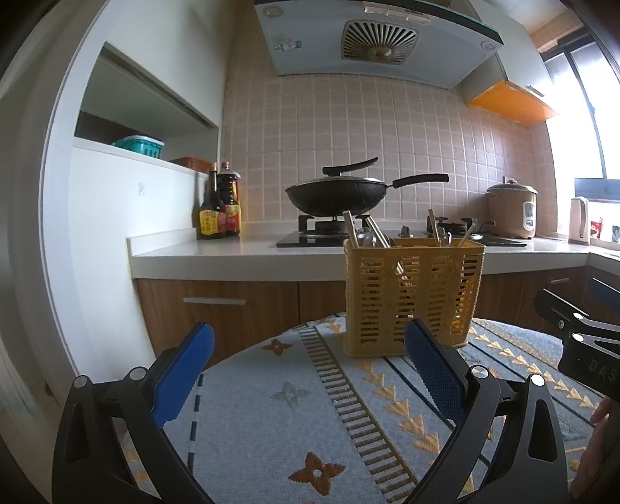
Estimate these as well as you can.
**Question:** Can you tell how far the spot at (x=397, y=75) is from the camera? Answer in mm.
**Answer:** About 842mm

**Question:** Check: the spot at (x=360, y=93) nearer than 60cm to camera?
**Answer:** No

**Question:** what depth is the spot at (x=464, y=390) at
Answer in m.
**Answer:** About 0.056m

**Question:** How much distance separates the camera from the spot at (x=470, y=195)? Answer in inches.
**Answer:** About 37.6in

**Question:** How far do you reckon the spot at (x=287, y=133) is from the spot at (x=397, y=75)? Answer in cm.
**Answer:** About 62.3cm

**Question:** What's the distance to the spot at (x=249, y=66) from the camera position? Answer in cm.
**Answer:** About 87.2cm

